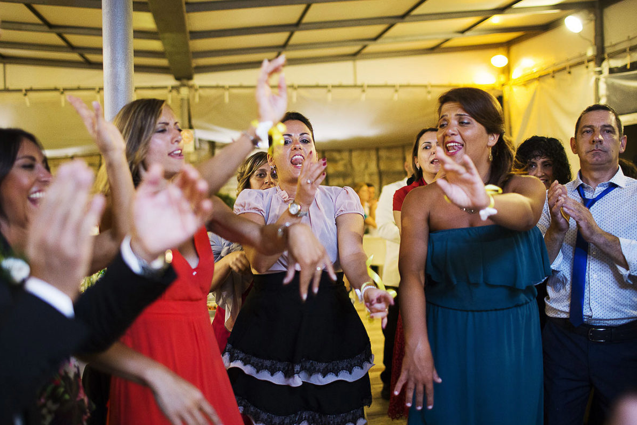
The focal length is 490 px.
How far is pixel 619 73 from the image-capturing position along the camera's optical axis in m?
5.92

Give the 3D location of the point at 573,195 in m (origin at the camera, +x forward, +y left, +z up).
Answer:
(2.43, -1.24, 0.08)

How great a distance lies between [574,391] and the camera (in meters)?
2.23

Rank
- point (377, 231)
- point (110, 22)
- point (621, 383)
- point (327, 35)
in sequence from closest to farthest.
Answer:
1. point (621, 383)
2. point (110, 22)
3. point (377, 231)
4. point (327, 35)

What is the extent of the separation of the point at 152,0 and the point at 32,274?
13.7 ft

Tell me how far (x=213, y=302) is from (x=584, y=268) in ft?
7.22

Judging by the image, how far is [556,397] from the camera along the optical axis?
2.23m

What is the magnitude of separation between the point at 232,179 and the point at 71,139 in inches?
129

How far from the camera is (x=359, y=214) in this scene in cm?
213

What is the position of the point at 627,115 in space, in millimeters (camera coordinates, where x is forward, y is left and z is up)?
(5771, -3566, 1126)

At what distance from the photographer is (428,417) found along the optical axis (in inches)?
74.9

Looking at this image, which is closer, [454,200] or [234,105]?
[454,200]

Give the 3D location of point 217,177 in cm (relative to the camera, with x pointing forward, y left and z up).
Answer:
(145, 30, 10)

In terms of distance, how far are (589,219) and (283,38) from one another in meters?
5.76

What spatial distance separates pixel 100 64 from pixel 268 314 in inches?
272

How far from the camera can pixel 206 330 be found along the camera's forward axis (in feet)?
5.32

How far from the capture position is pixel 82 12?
550cm

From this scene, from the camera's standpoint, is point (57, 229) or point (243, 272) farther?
point (243, 272)

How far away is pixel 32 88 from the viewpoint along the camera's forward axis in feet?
21.0

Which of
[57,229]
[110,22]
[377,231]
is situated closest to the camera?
[57,229]

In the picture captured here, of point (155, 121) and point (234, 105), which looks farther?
point (234, 105)

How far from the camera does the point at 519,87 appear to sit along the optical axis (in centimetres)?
782

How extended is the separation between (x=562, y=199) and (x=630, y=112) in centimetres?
456
